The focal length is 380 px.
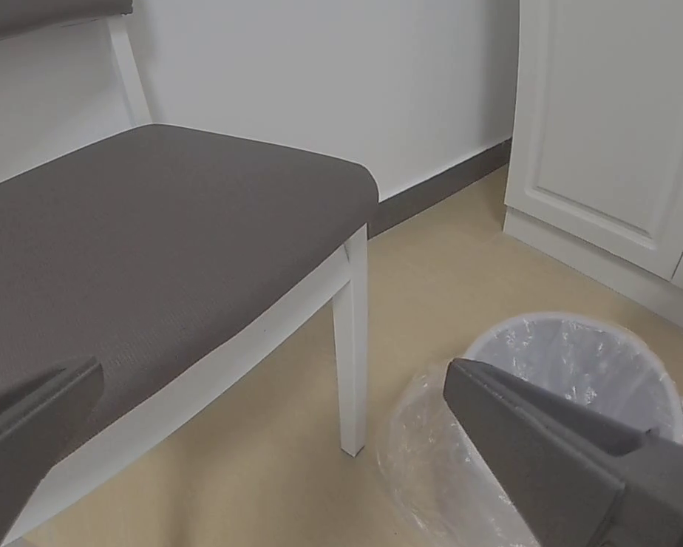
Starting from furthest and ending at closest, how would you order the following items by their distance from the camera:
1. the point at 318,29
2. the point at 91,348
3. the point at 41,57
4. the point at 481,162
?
the point at 481,162
the point at 318,29
the point at 41,57
the point at 91,348

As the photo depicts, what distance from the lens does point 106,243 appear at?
22.2 centimetres

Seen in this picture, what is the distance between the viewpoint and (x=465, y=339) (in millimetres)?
715

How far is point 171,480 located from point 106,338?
1.544 ft

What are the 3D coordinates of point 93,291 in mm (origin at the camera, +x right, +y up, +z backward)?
(-135, -16, -186)

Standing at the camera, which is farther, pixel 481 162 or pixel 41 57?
pixel 481 162

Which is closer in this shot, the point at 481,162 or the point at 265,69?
the point at 265,69

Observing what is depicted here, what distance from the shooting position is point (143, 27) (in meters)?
0.422

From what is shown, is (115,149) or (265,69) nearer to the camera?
(115,149)

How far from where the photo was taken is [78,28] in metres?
0.361

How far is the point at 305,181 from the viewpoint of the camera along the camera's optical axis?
27.4 centimetres

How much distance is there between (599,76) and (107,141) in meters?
0.794

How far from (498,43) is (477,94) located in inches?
6.45

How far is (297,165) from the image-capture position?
0.296 metres

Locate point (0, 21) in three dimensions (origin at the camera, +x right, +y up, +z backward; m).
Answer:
(-0.364, 0.253, -0.244)

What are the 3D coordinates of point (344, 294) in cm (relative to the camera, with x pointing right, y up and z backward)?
(0.3, -1.9, -35.0)

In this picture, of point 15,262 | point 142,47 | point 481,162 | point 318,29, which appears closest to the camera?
point 15,262

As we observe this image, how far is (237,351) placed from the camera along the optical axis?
9.38 inches

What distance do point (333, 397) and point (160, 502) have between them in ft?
1.004

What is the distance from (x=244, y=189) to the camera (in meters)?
0.270

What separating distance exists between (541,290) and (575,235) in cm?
13.6

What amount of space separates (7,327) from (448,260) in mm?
842

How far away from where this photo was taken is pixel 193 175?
0.971ft
